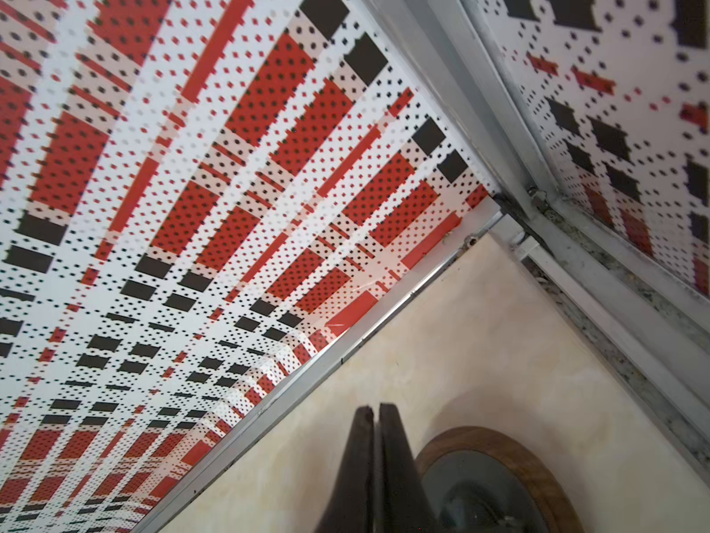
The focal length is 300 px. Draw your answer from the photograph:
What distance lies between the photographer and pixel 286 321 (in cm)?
34.3

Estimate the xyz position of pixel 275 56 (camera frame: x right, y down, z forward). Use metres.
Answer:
(-0.046, -0.117, 0.178)

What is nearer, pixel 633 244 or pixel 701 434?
pixel 701 434

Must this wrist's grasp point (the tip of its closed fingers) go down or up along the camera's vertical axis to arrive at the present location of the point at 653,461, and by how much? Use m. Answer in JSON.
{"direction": "down", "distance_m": 0.030}

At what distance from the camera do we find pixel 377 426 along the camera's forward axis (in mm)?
86

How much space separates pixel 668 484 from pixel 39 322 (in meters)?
0.43

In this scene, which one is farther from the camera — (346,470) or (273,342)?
(273,342)

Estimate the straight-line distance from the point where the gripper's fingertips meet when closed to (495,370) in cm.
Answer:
12.2

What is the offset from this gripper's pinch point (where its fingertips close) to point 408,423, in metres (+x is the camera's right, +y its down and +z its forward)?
(0.033, 0.058, 0.121)

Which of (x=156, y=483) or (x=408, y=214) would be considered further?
(x=156, y=483)

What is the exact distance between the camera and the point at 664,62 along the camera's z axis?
7.8 centimetres

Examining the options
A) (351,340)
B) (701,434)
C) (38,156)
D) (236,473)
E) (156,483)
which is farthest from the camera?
(156,483)

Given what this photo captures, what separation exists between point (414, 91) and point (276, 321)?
0.835 feet

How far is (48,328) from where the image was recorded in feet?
0.92

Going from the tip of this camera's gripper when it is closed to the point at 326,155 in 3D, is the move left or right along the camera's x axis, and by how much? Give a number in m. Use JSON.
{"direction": "left", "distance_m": 0.026}

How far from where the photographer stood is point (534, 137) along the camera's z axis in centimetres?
20.5

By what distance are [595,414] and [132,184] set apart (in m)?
0.30

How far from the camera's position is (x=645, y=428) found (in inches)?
4.91

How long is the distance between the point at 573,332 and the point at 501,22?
155 millimetres

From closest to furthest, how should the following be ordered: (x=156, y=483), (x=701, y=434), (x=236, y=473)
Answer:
(x=701, y=434), (x=236, y=473), (x=156, y=483)

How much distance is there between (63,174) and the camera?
0.664 feet

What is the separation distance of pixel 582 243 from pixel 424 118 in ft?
0.49

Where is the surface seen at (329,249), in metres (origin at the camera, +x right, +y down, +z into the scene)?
(-0.022, -0.015, 0.281)

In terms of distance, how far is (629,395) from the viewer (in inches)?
5.22

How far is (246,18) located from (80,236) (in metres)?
0.19

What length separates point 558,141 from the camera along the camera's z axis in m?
0.18

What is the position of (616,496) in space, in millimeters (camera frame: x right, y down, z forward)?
(115, 95, 125)
